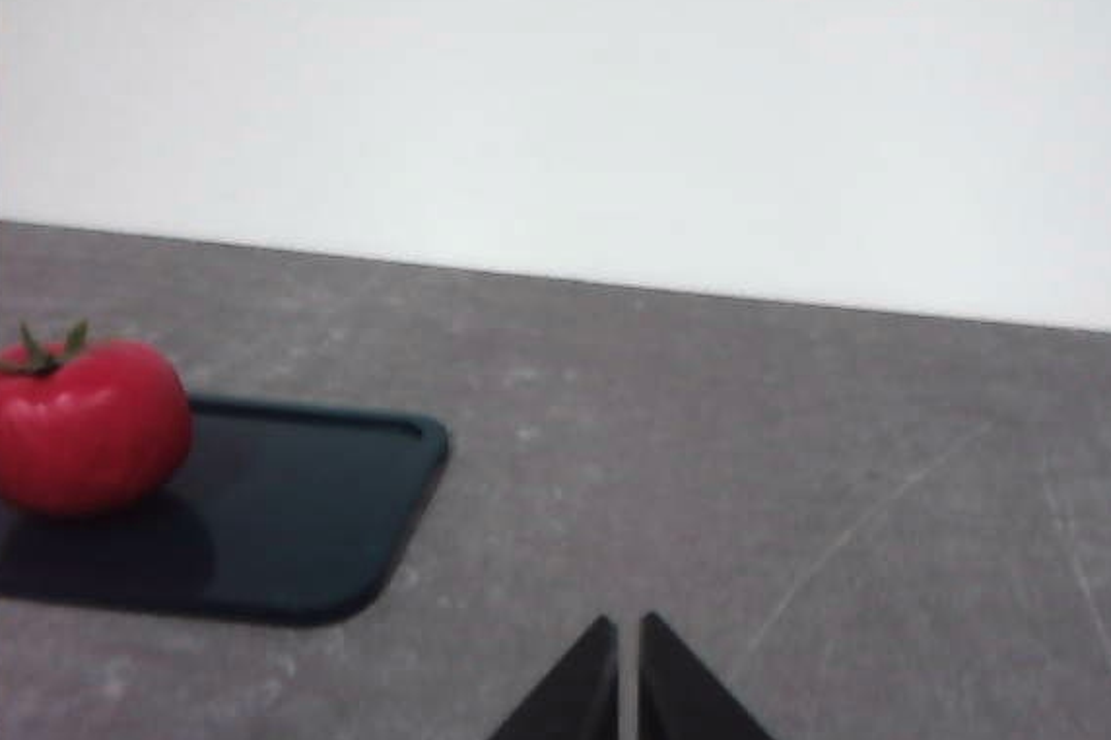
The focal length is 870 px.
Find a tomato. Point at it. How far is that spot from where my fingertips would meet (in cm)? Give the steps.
Where the fingertips would meet: pixel (630, 644), depth ≈ 12.3 cm
Tomato: pixel (84, 424), depth ≈ 33.2 cm
Forward = object depth - fingertip depth = 33.2 - 12.3 = 20.9 cm
Right of the fingertips ≈ -20.4 cm
Down from the fingertips ≈ -3.3 cm
Total distance = √(forward² + right² + down²) = √(20.9² + (-20.4)² + (-3.3)²) = 29.4 cm
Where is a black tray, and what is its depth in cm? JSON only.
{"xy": [280, 525], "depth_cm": 37.1}
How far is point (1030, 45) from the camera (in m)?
0.63
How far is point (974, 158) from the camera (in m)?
0.67
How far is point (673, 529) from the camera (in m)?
0.41
